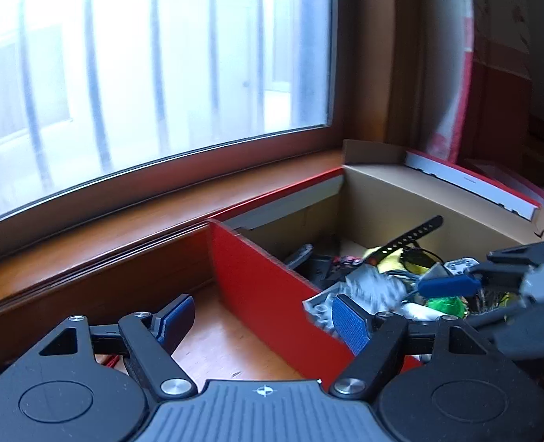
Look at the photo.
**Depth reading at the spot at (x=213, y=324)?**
32.8 centimetres

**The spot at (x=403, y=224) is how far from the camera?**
39.4 centimetres

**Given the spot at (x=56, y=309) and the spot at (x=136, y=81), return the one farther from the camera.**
the spot at (x=136, y=81)

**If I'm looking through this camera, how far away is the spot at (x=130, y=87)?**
43.6 centimetres

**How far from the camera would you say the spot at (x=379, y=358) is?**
6.8 centimetres

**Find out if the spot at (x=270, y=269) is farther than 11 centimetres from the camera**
yes

